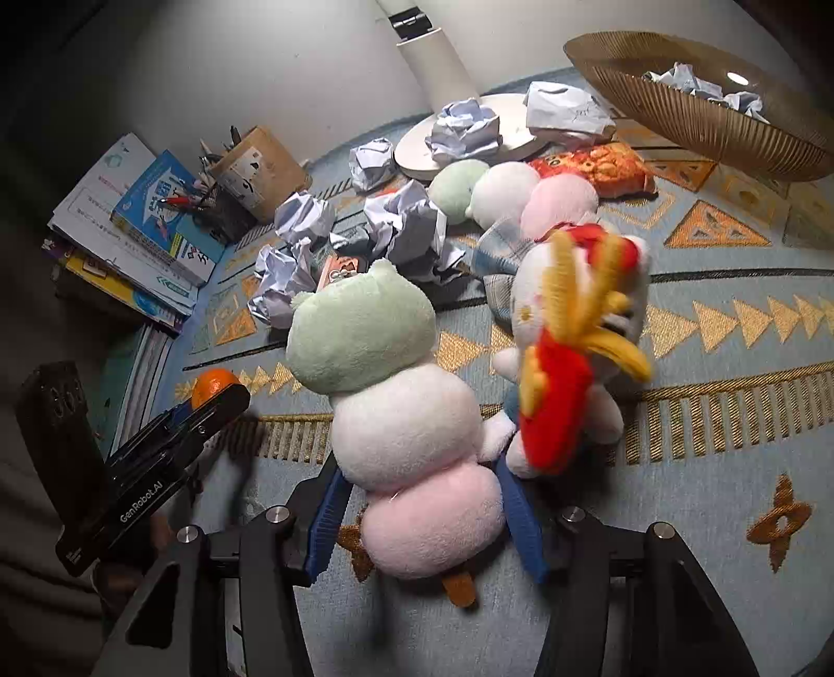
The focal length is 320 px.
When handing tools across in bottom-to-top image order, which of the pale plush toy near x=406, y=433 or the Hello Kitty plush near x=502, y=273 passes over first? the pale plush toy
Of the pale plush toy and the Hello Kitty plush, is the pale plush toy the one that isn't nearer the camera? no
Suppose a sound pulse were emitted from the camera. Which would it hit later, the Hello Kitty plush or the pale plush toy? the Hello Kitty plush
